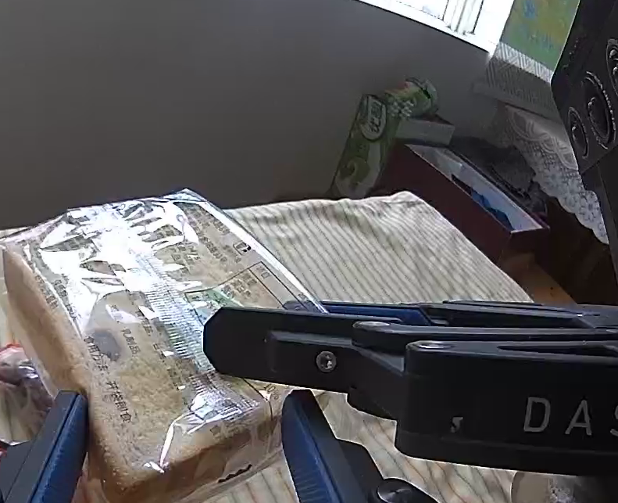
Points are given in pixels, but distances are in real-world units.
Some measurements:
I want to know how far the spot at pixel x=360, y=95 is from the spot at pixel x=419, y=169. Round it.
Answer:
0.20 meters
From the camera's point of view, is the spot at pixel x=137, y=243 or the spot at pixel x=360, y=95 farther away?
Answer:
the spot at pixel x=360, y=95
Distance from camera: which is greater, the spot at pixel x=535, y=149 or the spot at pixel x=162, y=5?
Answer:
the spot at pixel x=535, y=149
